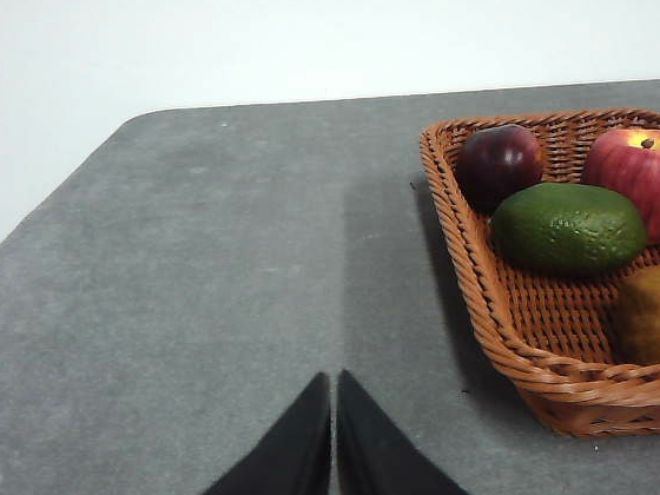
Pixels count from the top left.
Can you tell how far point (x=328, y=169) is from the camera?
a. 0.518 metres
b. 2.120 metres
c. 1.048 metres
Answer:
a
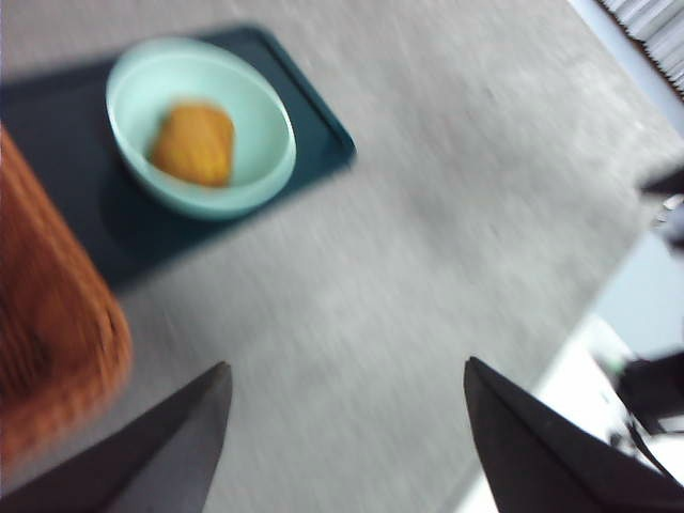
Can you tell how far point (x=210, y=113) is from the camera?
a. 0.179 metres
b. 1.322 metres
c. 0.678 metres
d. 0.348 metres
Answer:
d
